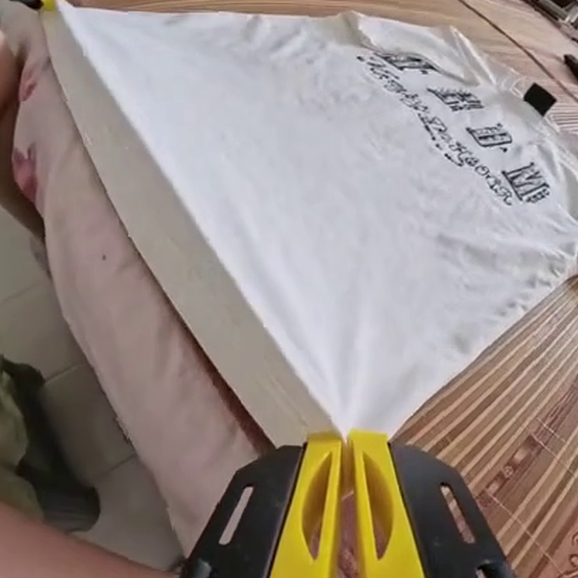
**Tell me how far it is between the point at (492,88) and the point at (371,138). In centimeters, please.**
~47.8 cm.

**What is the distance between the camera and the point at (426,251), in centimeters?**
~44.5 cm.

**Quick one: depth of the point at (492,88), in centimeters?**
~77.9 cm.

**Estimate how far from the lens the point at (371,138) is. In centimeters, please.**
~53.9 cm.

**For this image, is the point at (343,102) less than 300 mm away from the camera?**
No.

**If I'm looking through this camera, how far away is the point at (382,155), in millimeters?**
~528 mm.

